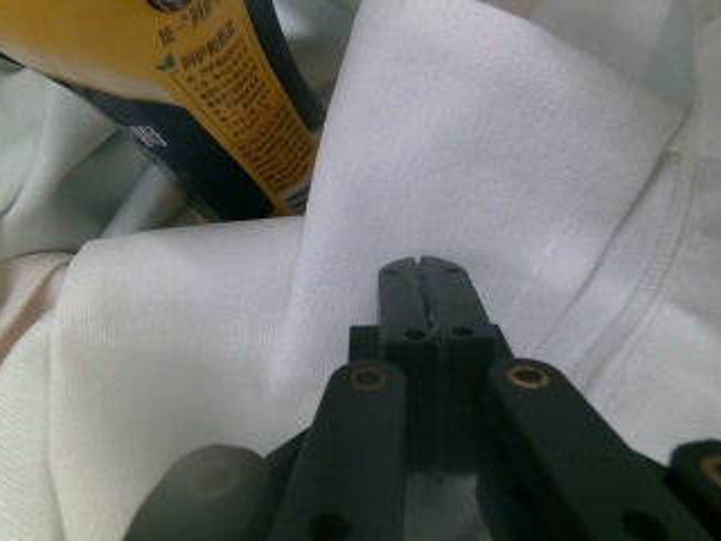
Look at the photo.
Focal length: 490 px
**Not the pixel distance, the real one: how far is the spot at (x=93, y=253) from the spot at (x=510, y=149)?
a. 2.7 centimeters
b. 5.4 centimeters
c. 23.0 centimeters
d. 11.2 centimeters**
d.

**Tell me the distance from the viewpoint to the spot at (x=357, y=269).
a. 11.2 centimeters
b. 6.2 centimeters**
a.

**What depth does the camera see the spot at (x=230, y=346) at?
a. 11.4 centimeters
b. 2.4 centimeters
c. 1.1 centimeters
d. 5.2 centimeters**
a.

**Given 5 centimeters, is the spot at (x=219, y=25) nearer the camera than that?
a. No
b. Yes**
a.

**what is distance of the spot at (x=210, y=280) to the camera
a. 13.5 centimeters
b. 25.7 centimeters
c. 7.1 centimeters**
a.

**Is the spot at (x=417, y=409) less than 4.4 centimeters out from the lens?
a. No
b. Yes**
a.

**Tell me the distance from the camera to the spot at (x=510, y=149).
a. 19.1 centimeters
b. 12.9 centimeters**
b.

